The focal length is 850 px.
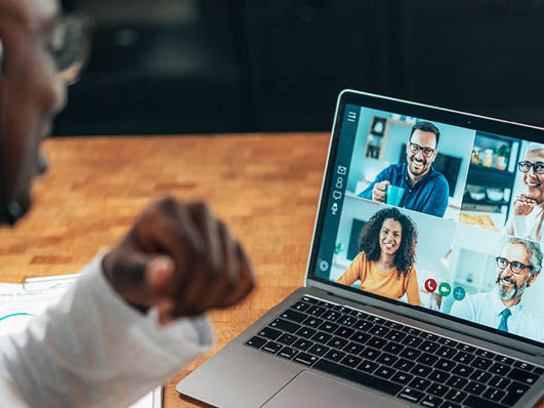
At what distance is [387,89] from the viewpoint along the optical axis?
2838mm

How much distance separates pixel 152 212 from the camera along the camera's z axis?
2.30ft

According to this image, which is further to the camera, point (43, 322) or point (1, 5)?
point (43, 322)

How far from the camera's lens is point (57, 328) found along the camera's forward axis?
0.86 m

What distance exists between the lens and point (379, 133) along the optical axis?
3.43 ft

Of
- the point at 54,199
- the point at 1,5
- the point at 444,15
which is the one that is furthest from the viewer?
the point at 444,15

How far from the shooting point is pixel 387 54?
2.82 metres

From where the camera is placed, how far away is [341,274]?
106cm

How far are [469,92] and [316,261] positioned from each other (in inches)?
74.1

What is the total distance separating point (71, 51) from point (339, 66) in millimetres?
2187

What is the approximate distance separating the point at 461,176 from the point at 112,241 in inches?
21.8

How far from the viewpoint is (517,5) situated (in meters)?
2.71

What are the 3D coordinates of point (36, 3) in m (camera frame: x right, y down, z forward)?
(-0.18, -0.15, 0.65)

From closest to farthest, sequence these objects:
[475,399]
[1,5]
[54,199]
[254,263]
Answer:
1. [1,5]
2. [475,399]
3. [254,263]
4. [54,199]

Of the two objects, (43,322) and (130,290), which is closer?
(130,290)

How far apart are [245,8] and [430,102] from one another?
0.69 m

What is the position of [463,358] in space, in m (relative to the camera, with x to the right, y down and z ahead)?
(0.20, 0.16, 0.92)

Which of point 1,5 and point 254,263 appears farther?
point 254,263

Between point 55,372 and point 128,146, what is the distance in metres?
0.81

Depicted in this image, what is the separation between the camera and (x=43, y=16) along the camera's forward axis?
654 millimetres

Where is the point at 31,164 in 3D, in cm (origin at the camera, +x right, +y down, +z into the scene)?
(-20, -3, 69)

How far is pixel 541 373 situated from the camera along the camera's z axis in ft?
2.92

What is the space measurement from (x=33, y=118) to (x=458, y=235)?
51 centimetres
